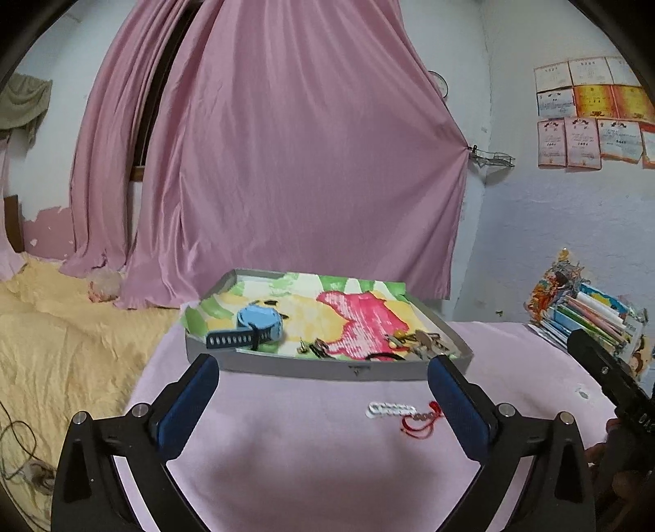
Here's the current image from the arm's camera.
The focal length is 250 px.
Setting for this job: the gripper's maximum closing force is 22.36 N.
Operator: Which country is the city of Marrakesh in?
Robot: Marrakesh is in Morocco.
Operator: Which of the pink curtain @ [295, 164] and the grey tray @ [328, 367] is at the greater distance from the camera?
Robot: pink curtain
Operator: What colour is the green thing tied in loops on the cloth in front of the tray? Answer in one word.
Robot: Red
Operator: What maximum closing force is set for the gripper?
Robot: 22.36 N
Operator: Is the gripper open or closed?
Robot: It is open.
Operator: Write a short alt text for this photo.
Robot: An open gripper faces a tray holding a watch and small accessories on a pink-covered surface, with a bed and curtains behind.
